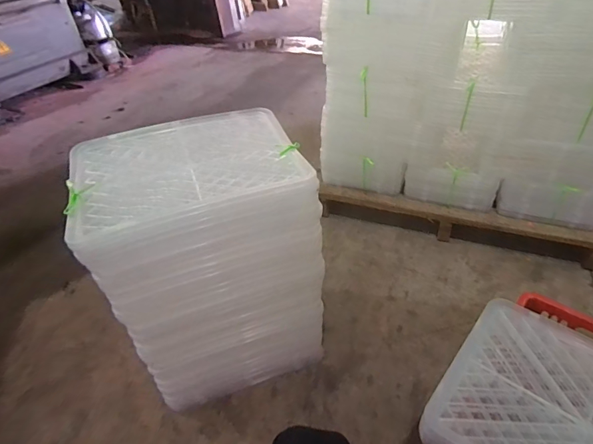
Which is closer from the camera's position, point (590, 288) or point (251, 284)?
point (251, 284)

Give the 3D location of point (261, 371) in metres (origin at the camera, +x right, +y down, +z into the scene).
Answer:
(-0.089, 0.390, 1.015)

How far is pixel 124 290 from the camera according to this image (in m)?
0.703

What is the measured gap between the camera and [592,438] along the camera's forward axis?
56.2 centimetres

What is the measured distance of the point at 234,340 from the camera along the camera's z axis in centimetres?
92.0

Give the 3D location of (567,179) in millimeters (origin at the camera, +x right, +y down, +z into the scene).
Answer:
(806, -128, 1092)

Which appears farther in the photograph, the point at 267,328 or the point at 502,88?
the point at 502,88

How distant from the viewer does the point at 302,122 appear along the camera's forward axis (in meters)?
2.089

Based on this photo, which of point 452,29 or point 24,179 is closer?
point 452,29

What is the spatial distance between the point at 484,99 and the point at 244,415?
1101 millimetres

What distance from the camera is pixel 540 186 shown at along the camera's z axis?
1.138m

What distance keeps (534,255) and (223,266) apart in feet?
3.579

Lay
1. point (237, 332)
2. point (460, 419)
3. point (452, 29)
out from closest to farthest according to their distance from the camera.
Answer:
point (460, 419) → point (237, 332) → point (452, 29)

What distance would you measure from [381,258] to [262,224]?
29.02 inches

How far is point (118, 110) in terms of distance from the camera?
236.3 cm

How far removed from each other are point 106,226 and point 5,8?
2.289 meters

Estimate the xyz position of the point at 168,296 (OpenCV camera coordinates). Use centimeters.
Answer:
(-24.2, 14.3, 76.2)

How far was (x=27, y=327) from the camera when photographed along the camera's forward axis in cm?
123.8

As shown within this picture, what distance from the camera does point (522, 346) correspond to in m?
0.690

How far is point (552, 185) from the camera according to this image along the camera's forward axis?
3.664 feet

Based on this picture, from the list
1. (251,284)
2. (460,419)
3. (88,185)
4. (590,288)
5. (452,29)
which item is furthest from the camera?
(590,288)

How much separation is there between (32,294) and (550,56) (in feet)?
5.855

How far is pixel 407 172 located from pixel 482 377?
808mm
